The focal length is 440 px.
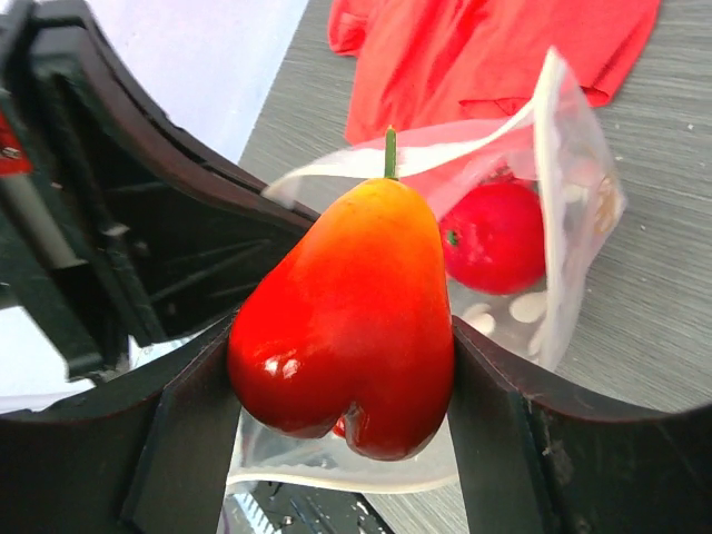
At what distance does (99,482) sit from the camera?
6.1 centimetres

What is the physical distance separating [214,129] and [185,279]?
55.5cm

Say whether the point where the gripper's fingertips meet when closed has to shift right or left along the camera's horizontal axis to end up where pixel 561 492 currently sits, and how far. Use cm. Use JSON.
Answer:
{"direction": "right", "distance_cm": 3.4}

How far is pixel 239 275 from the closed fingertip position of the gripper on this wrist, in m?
0.046

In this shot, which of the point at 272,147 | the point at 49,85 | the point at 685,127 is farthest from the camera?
the point at 272,147

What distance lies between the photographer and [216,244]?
151 mm

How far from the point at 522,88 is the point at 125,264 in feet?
1.068

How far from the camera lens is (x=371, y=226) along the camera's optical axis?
0.382 ft

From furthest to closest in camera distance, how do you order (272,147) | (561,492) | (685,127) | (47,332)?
(272,147), (685,127), (47,332), (561,492)

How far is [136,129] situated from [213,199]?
0.101 feet

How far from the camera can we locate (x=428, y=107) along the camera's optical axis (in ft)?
1.310

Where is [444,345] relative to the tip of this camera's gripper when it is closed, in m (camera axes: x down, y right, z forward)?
(0.001, 0.027, -0.036)

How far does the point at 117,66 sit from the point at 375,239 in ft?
0.288

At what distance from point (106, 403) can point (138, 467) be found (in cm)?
1.2

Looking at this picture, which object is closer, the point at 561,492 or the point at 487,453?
the point at 561,492

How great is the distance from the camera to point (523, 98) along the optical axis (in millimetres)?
343

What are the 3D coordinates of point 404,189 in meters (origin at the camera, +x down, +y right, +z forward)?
(-0.025, 0.016, 0.131)

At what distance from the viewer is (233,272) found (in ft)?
0.532

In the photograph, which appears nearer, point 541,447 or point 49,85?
point 541,447

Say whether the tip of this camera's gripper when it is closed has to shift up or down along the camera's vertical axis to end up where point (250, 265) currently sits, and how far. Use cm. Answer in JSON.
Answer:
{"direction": "up", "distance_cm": 2.0}

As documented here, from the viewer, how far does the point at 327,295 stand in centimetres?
10.6

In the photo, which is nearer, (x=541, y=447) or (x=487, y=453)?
(x=541, y=447)

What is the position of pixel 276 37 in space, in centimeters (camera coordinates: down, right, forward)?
(-34.2, -10.7, 63.2)

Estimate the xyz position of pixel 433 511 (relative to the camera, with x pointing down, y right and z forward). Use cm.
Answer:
(19.2, 6.7, 34.8)

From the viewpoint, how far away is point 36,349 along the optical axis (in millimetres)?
627

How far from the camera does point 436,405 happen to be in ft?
0.357

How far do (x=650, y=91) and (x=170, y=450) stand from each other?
364 millimetres
